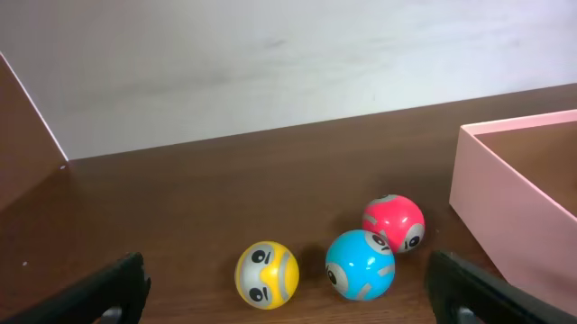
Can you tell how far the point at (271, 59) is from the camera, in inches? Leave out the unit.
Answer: 22.3
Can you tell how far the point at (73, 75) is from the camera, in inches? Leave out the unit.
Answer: 23.1
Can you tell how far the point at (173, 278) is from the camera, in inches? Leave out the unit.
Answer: 12.5
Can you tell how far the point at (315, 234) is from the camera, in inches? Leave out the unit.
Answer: 13.4
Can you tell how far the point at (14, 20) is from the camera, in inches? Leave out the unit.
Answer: 21.2
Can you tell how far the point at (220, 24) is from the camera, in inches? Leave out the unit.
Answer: 21.0
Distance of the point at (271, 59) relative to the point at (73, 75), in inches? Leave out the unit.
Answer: 15.9
